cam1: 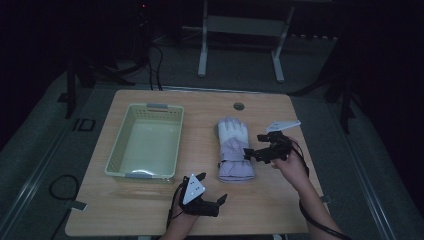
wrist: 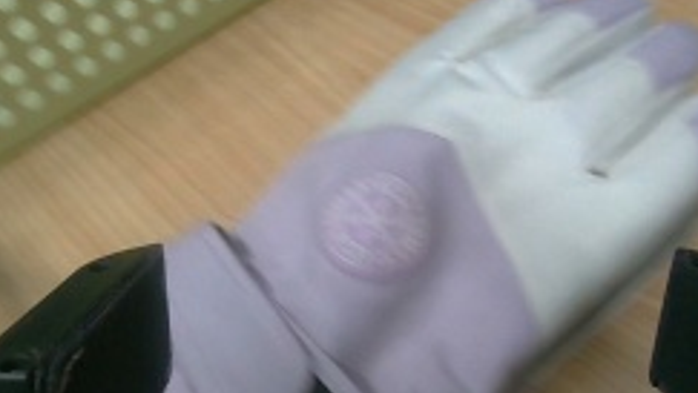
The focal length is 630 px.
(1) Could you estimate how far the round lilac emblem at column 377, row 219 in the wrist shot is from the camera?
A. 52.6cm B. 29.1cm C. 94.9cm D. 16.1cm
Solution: D
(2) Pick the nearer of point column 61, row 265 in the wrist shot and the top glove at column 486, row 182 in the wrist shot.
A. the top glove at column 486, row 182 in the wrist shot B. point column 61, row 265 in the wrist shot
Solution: A
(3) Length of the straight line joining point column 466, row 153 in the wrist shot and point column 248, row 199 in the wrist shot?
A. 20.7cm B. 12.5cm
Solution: B
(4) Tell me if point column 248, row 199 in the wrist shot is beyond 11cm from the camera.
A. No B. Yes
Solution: B
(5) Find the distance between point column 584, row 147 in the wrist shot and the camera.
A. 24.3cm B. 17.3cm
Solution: B
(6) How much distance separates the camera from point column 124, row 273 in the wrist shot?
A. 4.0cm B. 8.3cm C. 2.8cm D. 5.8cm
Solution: B
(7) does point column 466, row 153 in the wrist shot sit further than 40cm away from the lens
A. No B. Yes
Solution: A
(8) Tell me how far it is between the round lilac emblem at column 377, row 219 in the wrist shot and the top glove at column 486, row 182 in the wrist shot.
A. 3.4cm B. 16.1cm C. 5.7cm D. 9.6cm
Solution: A
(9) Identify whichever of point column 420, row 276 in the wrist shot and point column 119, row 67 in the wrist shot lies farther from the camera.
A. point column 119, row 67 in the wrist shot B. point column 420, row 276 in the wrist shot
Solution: A
